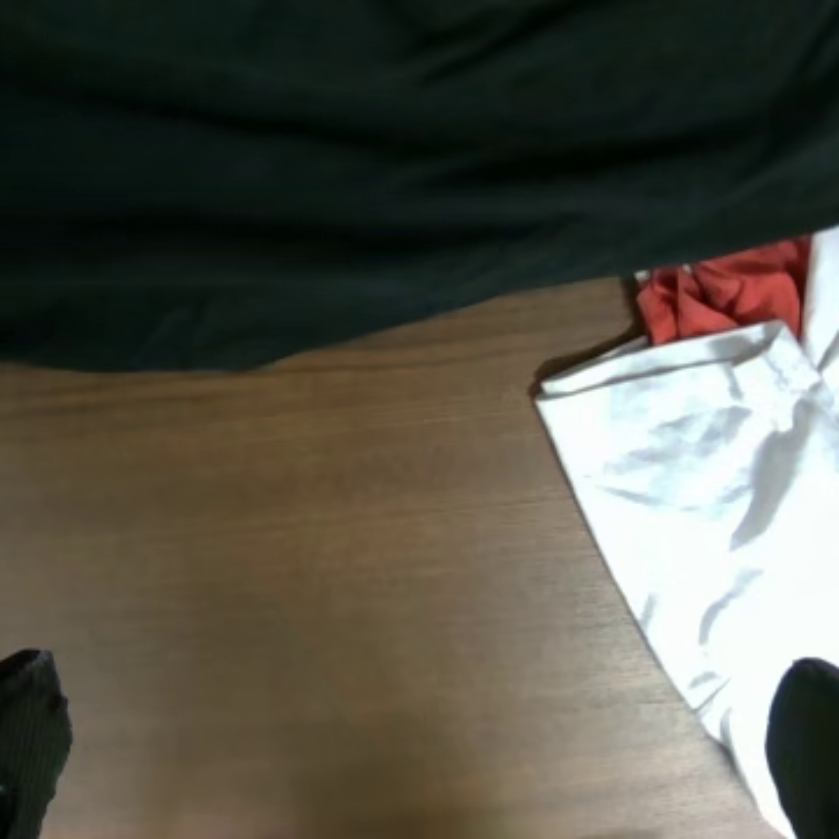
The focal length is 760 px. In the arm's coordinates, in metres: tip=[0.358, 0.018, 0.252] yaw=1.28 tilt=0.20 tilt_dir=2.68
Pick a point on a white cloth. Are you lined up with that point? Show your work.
White cloth: pixel (746, 455)
Spot straight below the gripper: (402, 361)
Gap right in the picture: about 0.151 m
Gap up in the picture: about -0.037 m
Picture right, in the arm's axes = (cos(yaw), sin(yaw)) = (cos(1.28), sin(1.28)) = (0.287, 0.958)
Picture up, in the arm's axes = (-sin(yaw), cos(yaw)) = (-0.958, 0.287)
Move = gap right * picture right + gap up * picture up = 0.151 * (0.287, 0.958) + (-0.037) * (-0.958, 0.287) = (0.079, 0.134) m
Target = tip + move = (0.358, 0.018) + (0.079, 0.134) = (0.437, 0.152) m
Length of the move = sqrt(0.079^2 + 0.134^2) = 0.156 m
Lined up (within 0.02 m)? 0.156 >= 0.02, so no
